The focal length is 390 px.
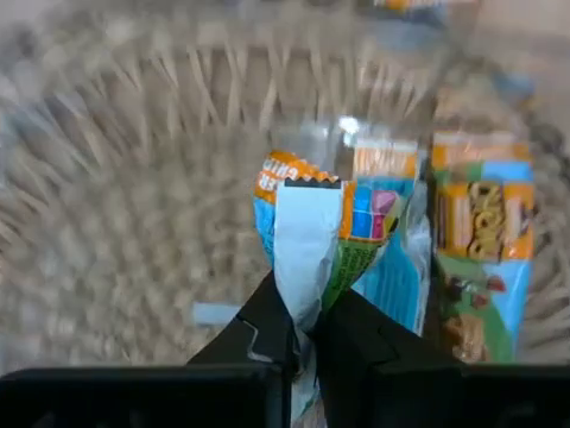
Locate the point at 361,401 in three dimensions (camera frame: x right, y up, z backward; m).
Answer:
(0.012, -0.029, -0.061)

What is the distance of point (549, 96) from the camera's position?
185 millimetres

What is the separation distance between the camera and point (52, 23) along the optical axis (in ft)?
0.51

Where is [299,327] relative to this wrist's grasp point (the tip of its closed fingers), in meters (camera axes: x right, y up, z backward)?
(-0.002, -0.003, 0.030)

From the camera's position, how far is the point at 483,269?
0.16m

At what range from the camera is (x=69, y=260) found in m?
0.16

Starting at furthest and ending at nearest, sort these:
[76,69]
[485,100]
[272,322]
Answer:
[485,100] → [76,69] → [272,322]

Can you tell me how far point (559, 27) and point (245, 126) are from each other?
0.15 meters

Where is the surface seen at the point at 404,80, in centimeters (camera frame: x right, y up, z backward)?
(5.2, 5.8, -17.1)

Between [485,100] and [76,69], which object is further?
[485,100]

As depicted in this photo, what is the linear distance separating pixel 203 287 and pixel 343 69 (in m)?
0.11

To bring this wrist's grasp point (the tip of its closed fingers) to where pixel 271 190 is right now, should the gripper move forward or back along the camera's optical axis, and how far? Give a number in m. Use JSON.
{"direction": "back", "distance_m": 0.029}

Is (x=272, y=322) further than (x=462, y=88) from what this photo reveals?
No

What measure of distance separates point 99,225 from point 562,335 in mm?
228

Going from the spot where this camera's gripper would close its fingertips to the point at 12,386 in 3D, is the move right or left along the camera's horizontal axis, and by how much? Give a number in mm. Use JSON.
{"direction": "left", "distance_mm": 29}

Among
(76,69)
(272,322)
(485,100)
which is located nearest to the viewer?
(272,322)

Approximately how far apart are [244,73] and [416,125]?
0.260 feet

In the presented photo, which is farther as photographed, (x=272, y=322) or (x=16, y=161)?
(x=16, y=161)

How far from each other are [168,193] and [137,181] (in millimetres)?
14

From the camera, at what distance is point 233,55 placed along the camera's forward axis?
0.16 meters

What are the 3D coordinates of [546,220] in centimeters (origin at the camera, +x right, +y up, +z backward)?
(12.4, -0.3, -18.7)

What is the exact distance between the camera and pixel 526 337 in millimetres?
194

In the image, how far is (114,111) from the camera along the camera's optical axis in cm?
16.0

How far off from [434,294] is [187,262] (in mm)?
109

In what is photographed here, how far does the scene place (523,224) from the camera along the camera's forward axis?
0.510 ft

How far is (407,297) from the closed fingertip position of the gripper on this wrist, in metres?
0.06

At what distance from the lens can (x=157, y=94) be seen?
16.1 centimetres
